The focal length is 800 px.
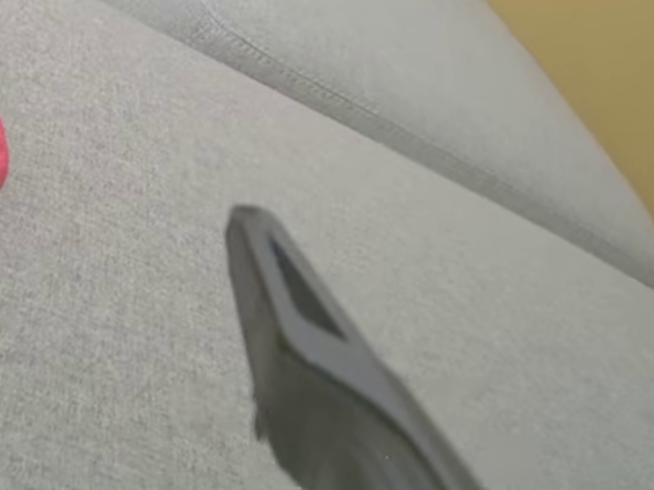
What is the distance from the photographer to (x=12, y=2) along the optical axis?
326mm

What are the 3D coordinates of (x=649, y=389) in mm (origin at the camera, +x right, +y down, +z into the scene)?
(141, 65, 433)

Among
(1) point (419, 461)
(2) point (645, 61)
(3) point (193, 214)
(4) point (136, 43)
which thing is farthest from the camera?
(2) point (645, 61)

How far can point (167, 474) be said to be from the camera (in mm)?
203

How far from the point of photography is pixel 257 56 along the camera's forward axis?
24.26 inches

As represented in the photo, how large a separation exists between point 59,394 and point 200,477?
1.64 inches

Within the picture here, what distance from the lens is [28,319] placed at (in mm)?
204

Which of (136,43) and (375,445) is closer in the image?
(375,445)

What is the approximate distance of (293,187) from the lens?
13.95 inches

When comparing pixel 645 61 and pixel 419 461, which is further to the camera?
pixel 645 61

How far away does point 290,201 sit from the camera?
1.111ft

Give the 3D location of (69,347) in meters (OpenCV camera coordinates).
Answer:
(-0.067, 0.028, 0.207)

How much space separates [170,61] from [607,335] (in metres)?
0.250

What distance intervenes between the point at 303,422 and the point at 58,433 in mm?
120

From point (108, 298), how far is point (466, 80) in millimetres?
607

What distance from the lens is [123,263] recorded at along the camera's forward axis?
0.796 ft

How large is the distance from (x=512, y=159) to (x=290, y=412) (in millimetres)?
687

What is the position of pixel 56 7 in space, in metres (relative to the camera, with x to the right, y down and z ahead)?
(-0.122, -0.111, 0.353)

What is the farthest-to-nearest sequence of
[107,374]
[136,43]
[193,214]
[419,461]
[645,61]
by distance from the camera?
[645,61] → [136,43] → [193,214] → [107,374] → [419,461]

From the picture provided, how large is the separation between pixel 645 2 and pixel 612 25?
4.4cm

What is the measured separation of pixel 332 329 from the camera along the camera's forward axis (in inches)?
3.55

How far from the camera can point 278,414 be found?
0.090 m
